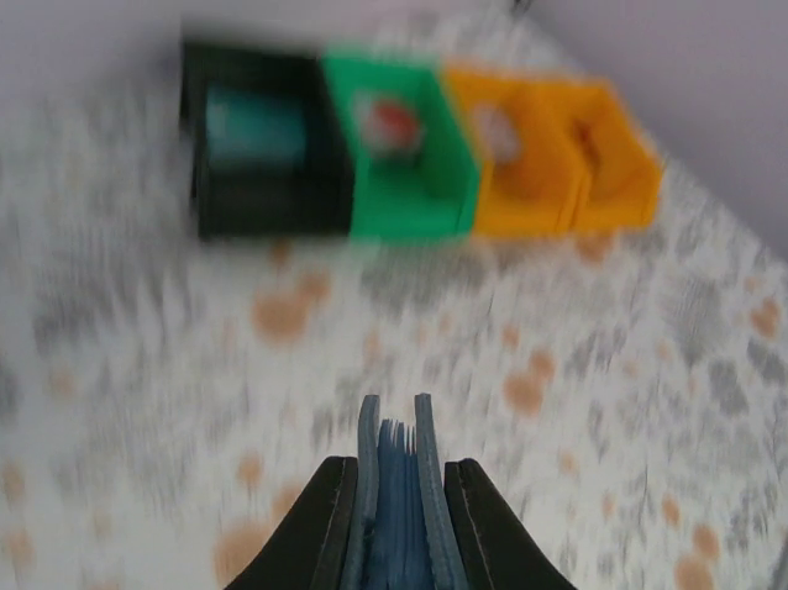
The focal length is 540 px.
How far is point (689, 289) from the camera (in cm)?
63.1
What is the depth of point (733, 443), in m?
0.530
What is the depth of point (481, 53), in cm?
72.9
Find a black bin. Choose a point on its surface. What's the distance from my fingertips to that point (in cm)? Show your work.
Where the fingertips would meet: pixel (402, 487), depth ≈ 9.5 cm
Black bin: pixel (261, 184), depth ≈ 48.4 cm
Forward = object depth - fingertip depth = 48.4 - 9.5 = 38.9 cm
Right of the fingertips ≈ -12.1 cm
Down from the fingertips ≈ -13.4 cm
Distance = √(forward² + right² + down²) = √(38.9² + (-12.1)² + (-13.4)²) = 42.9 cm
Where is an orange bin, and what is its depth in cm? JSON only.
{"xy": [534, 190], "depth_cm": 57.9}
